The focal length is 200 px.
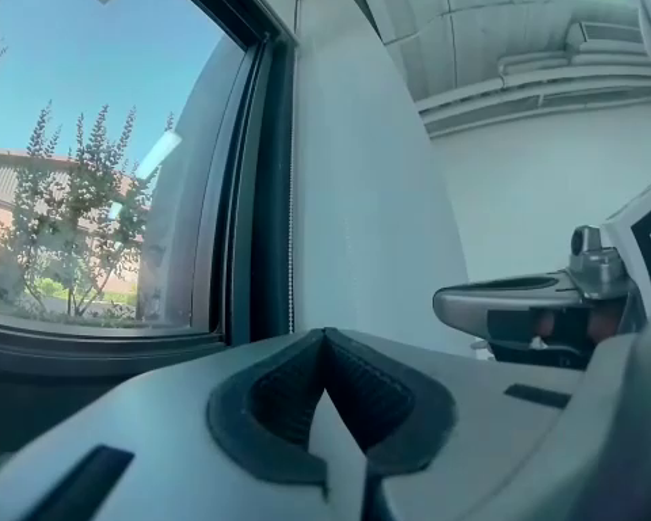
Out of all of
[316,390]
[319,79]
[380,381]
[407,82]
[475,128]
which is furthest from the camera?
[475,128]

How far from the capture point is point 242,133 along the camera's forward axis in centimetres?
29.5

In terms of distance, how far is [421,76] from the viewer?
1211 mm

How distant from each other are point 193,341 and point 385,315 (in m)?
0.225

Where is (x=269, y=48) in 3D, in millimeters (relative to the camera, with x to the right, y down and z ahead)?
(-146, -554, 358)

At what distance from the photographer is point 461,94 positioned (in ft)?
3.553

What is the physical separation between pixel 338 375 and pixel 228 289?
0.198m

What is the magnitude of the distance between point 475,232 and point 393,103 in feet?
5.019

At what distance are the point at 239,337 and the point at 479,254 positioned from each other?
5.490 feet

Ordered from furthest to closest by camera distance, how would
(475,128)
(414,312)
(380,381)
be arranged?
(475,128) > (414,312) > (380,381)

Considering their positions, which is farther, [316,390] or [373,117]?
[373,117]

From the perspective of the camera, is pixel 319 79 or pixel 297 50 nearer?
pixel 319 79

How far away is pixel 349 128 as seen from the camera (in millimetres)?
290

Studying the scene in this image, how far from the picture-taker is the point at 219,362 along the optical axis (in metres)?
0.072

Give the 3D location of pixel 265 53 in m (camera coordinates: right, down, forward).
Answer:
(-0.149, -0.511, 0.345)

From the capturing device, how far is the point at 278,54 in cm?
36.7

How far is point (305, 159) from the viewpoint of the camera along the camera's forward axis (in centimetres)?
32.7

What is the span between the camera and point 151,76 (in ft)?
0.583

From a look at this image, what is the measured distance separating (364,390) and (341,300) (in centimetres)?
18.4

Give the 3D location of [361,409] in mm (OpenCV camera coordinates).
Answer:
(17, 70, 87)

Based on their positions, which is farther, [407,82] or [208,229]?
[407,82]

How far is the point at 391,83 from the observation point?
259 mm

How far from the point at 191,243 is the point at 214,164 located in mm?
140
